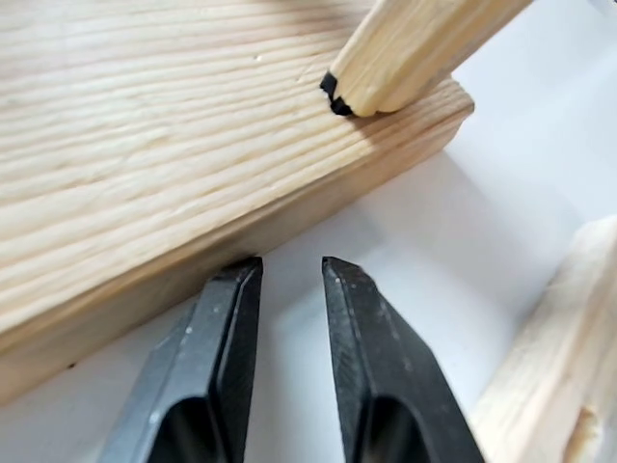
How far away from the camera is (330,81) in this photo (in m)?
0.106

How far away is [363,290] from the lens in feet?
0.243

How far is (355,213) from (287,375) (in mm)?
71

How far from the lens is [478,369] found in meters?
0.109

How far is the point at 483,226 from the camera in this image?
0.142 metres

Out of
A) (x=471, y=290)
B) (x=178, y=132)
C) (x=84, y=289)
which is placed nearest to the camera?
(x=84, y=289)

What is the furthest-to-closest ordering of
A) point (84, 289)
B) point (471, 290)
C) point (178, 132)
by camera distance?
1. point (471, 290)
2. point (178, 132)
3. point (84, 289)

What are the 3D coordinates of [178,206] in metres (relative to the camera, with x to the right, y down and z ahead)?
(-0.032, -0.011, 0.076)

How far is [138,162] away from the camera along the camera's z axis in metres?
0.079

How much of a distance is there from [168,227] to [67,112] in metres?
0.044

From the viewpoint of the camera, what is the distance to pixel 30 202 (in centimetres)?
6.7

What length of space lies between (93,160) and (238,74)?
0.055 metres

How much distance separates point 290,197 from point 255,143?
0.021 metres

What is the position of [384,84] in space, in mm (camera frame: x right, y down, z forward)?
(26, -52, 94)

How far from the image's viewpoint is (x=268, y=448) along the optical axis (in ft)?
0.257

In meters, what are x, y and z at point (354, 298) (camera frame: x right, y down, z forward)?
(0.012, 0.012, 0.071)

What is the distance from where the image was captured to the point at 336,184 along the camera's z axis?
0.101m

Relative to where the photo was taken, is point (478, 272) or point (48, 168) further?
point (478, 272)

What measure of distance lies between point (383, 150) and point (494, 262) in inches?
3.00

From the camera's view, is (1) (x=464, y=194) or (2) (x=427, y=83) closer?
(2) (x=427, y=83)

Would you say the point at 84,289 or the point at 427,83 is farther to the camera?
the point at 427,83

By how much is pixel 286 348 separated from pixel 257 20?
12.4 centimetres

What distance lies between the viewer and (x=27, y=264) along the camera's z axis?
0.062m
